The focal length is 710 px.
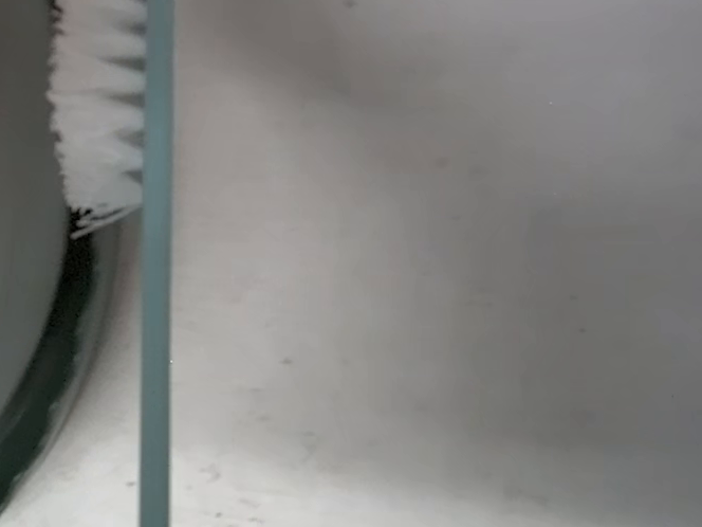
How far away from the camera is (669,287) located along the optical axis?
171mm

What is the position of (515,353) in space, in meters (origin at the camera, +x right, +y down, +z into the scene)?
(0.032, 0.019, 0.172)

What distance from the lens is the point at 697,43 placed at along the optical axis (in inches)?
6.78

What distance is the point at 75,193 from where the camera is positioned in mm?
93

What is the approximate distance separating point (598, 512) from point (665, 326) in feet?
0.127

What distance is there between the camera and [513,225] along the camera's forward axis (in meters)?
0.172

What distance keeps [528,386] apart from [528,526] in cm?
2.8

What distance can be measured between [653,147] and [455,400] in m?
0.062

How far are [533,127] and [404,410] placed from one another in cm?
6.3

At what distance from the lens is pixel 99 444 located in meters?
0.173

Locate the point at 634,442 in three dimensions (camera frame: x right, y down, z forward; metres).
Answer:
(0.055, 0.035, 0.171)

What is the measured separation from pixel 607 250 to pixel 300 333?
0.065 m

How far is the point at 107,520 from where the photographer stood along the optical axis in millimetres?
173

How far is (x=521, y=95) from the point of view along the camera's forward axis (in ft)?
0.565

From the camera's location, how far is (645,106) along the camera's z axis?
172 mm

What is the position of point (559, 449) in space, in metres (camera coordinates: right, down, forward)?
(0.041, 0.037, 0.171)

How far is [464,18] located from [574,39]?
2.2cm

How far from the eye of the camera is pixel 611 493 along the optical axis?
171mm
